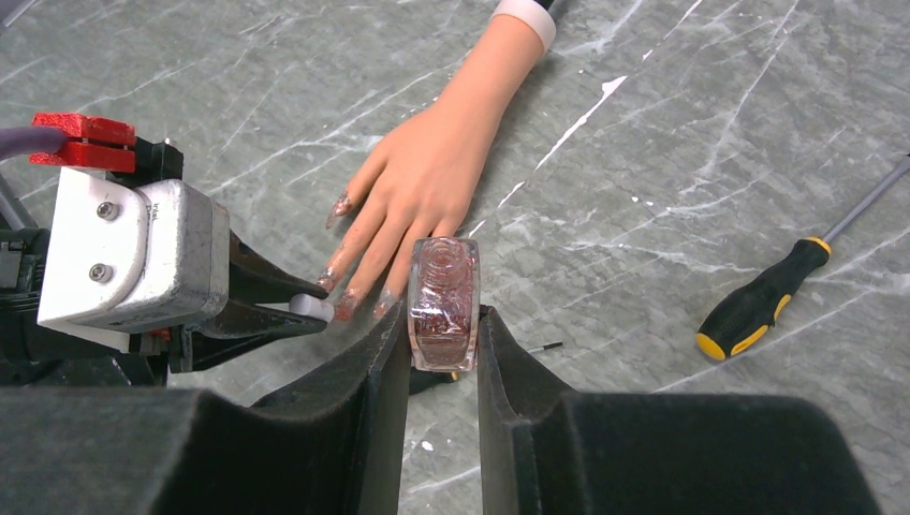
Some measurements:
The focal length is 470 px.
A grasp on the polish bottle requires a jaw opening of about 2.0 centimetres.
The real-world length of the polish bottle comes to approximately 4.2 centimetres.
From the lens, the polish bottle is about 13.2 centimetres away.
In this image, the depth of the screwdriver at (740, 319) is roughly 28.1 centimetres.
